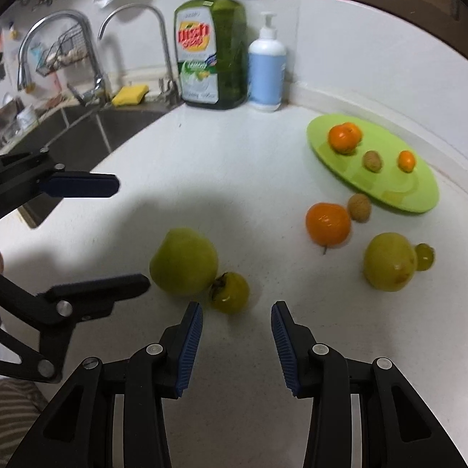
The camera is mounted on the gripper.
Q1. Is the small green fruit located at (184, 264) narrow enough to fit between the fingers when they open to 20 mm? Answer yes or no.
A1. No.

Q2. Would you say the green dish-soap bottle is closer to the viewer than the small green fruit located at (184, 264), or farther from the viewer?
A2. farther

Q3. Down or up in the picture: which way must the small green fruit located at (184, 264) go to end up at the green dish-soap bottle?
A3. up

